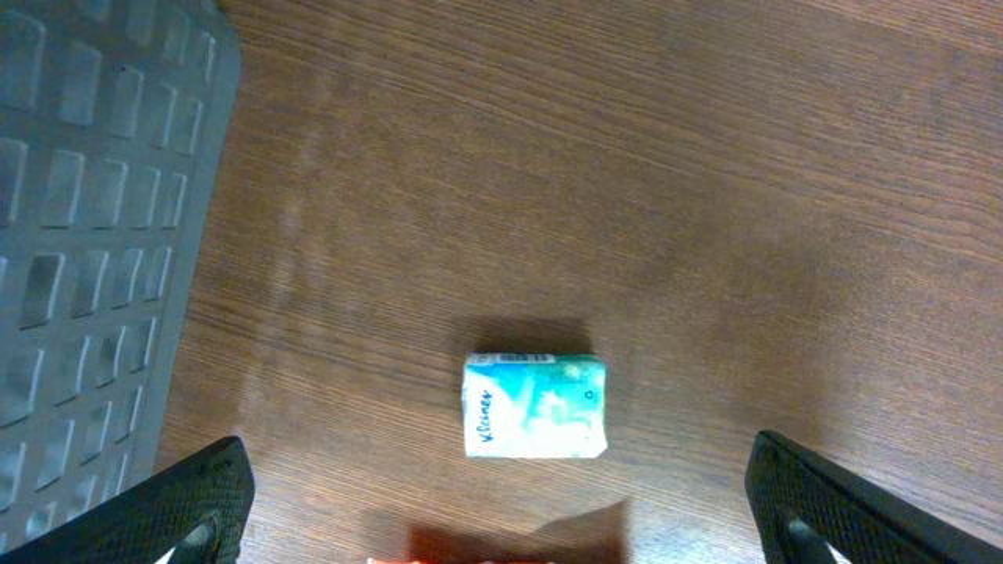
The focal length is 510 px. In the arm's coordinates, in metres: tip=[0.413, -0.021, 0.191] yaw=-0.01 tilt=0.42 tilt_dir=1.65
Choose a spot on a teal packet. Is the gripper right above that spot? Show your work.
Teal packet: pixel (535, 394)
Where the gripper would land: (514, 328)
Offset right in the picture: about 0.011 m
Offset up in the picture: about -0.030 m
Picture right, in the arm's axes = (cos(yaw), sin(yaw)) = (cos(-0.01), sin(-0.01)) = (1.000, -0.010)
Picture up, in the arm's axes = (-sin(yaw), cos(yaw)) = (0.010, 1.000)
Move = offset right * picture right + offset up * picture up = 0.011 * (1.000, -0.010) + (-0.030) * (0.010, 1.000) = (0.011, -0.030) m
New position = tip + move = (0.413, -0.021) + (0.011, -0.030) = (0.424, -0.051) m
Distance to move = sqrt(0.011^2 + (-0.030)^2) = 0.032 m
Lined up (within 0.02 m)? 0.032 >= 0.02, so no
